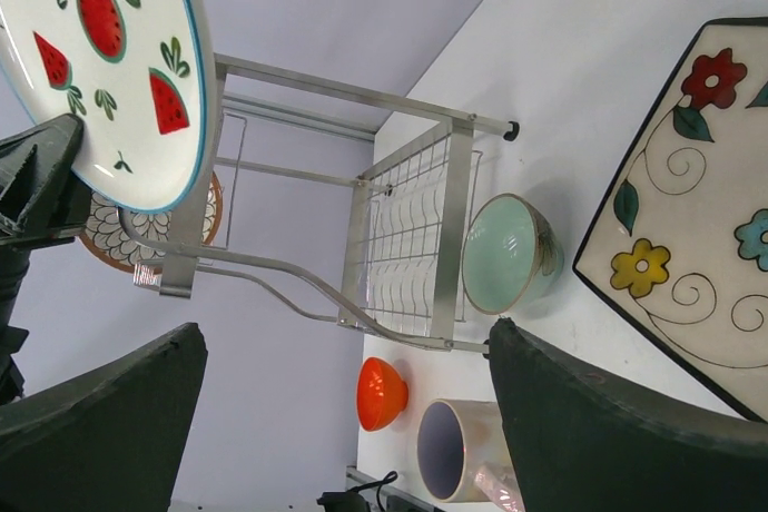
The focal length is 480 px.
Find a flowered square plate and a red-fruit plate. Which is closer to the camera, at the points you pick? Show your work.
Flowered square plate: at (698, 256), depth ≈ 32.9 cm
Red-fruit plate: at (105, 60), depth ≈ 24.6 cm
Compare the depths: 24.6 < 32.9
Answer: red-fruit plate
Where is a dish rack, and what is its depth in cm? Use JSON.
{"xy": [390, 247], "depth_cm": 84.1}
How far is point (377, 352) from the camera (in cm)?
88.1
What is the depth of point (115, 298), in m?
0.870
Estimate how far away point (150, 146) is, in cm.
26.2
